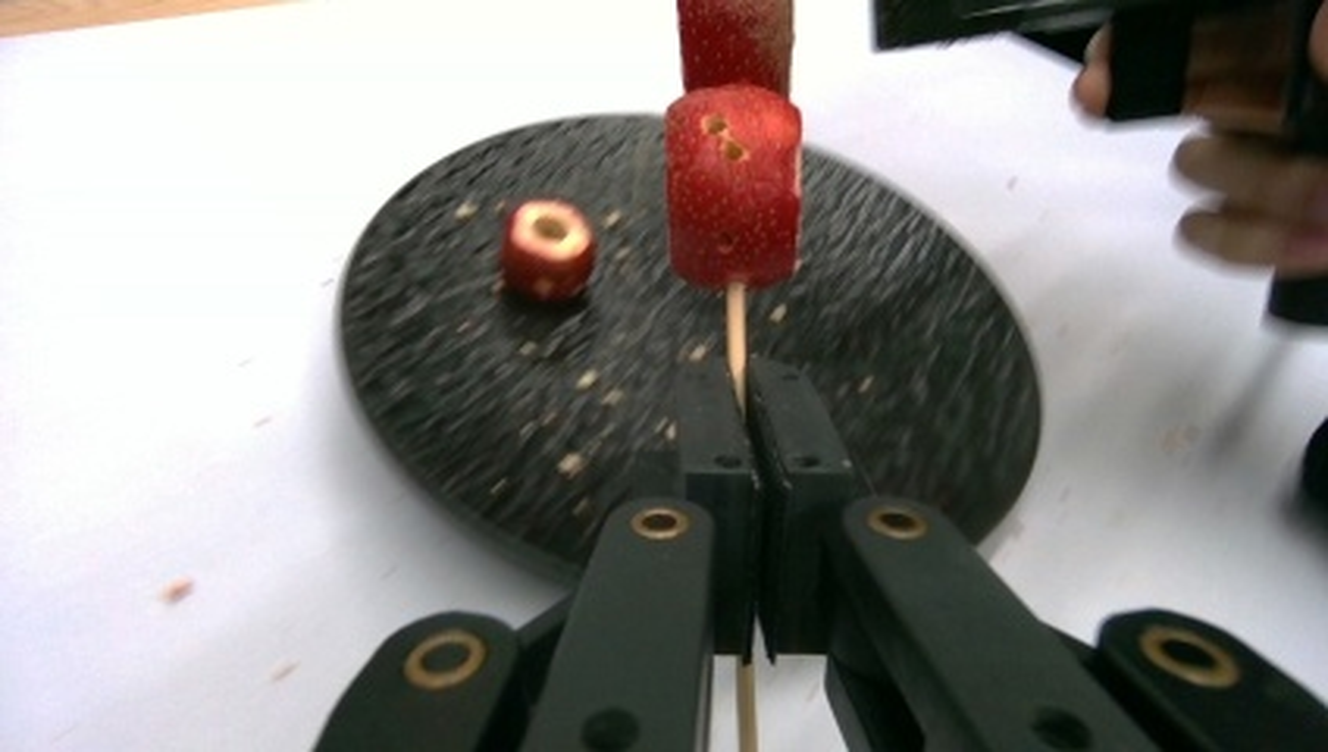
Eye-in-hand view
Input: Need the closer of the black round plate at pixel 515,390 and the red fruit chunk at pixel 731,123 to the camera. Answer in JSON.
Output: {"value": "red fruit chunk"}
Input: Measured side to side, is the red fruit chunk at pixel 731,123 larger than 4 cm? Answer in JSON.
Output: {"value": false}
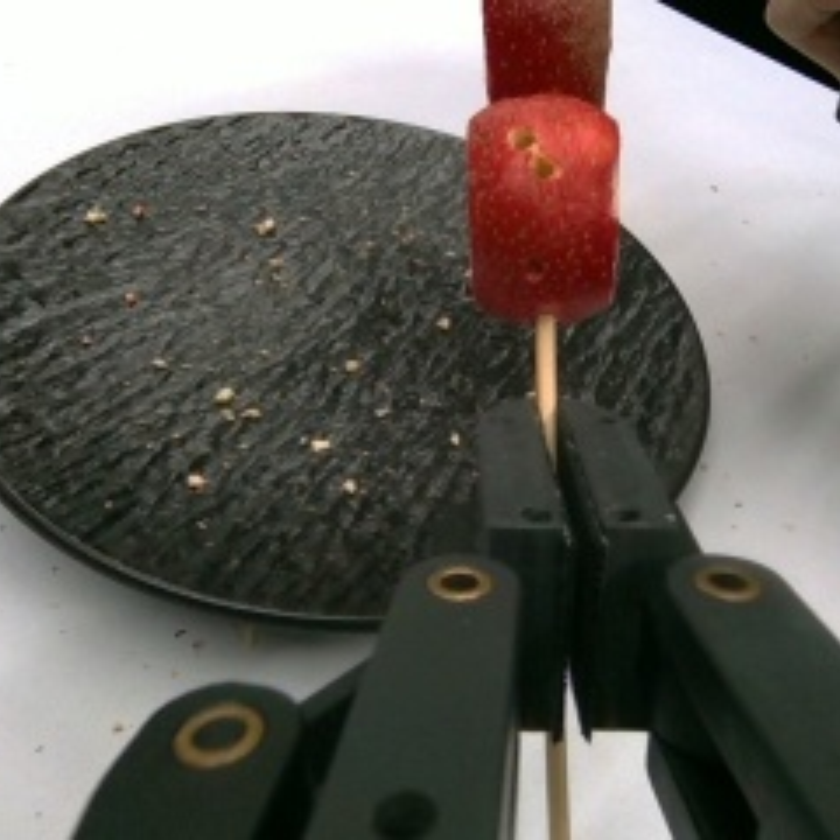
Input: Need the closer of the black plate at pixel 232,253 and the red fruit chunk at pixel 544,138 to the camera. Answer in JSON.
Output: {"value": "red fruit chunk"}
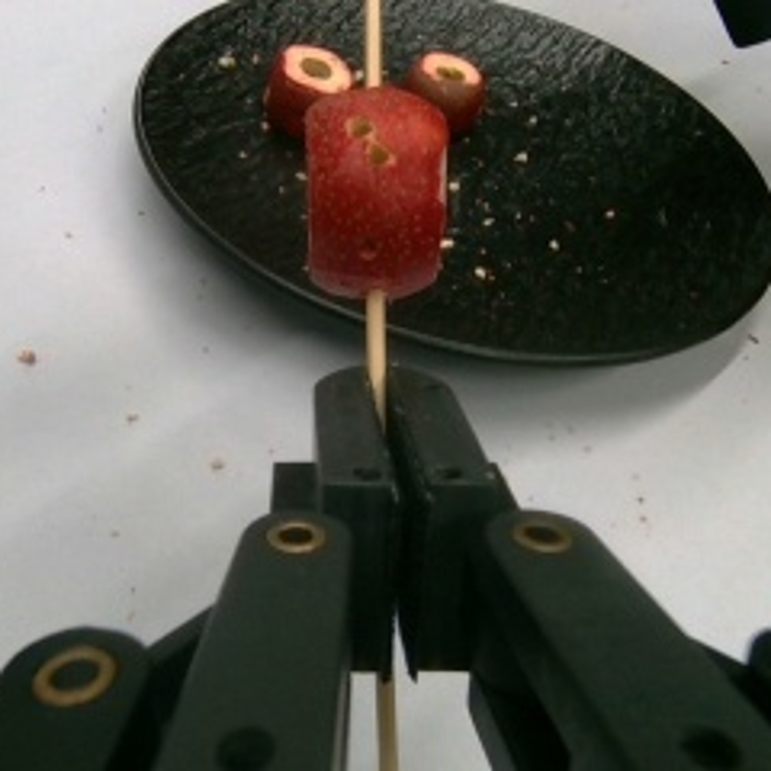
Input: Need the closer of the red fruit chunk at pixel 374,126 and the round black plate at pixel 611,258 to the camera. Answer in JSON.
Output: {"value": "red fruit chunk"}
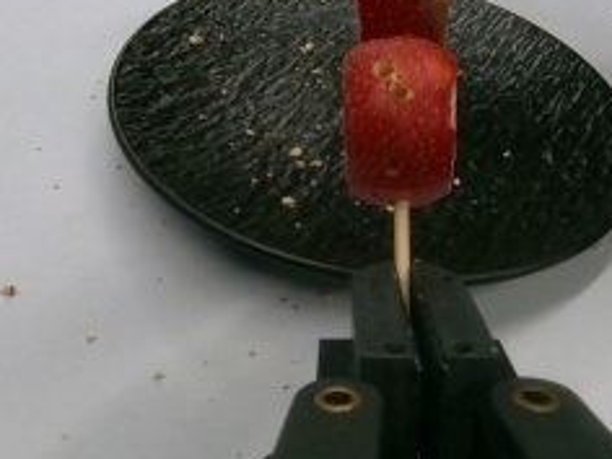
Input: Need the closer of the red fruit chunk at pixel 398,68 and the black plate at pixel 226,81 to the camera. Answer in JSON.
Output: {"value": "red fruit chunk"}
